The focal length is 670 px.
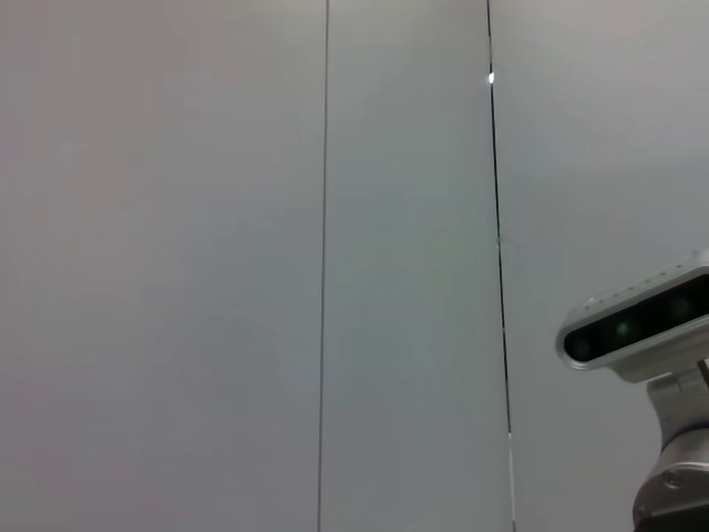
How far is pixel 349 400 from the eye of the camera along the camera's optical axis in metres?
0.641

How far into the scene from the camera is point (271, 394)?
1.828 feet

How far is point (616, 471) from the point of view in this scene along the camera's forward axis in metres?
0.832

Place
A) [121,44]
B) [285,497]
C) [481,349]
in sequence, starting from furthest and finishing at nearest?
[481,349]
[285,497]
[121,44]

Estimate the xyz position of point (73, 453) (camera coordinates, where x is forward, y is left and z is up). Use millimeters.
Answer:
(413, 165, -112)

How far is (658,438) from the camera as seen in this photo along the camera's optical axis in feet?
2.653

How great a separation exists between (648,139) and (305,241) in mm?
519

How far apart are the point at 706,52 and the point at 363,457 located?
658 mm

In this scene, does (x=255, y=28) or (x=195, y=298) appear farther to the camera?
(x=255, y=28)

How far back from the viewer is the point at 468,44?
1018mm

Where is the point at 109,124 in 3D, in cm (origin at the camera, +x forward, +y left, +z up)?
(46.1, 16.1, 9.8)

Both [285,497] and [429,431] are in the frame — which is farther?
[429,431]

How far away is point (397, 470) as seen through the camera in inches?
27.18

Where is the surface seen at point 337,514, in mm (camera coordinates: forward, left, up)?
(604, 9, -219)

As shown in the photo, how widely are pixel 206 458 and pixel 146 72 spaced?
284mm

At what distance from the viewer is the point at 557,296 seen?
0.921 metres

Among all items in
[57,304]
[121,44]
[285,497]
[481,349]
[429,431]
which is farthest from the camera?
[481,349]

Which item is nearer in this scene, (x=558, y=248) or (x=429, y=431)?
(x=429, y=431)

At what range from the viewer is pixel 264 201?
582 millimetres

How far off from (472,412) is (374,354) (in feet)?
0.745

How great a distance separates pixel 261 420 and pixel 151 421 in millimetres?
108

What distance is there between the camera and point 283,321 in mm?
580

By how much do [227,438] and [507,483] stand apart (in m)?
0.522
